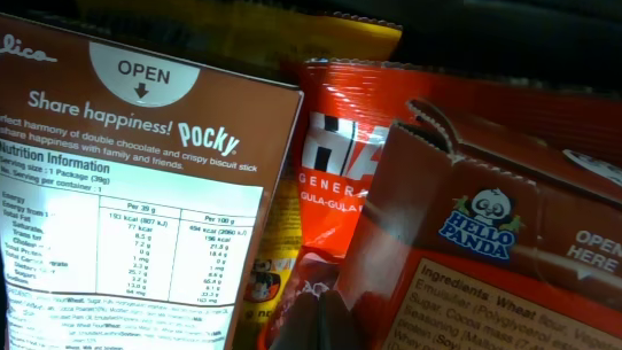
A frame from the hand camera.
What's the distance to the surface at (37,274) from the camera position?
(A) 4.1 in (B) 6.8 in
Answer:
(A) 4.1 in
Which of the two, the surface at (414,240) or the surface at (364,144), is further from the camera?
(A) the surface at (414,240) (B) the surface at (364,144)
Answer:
(B) the surface at (364,144)
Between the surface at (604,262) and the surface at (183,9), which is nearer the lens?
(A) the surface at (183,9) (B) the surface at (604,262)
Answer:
(B) the surface at (604,262)
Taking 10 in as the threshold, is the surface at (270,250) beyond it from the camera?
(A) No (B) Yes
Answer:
(A) No
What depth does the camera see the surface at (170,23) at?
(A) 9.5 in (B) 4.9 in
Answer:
(B) 4.9 in
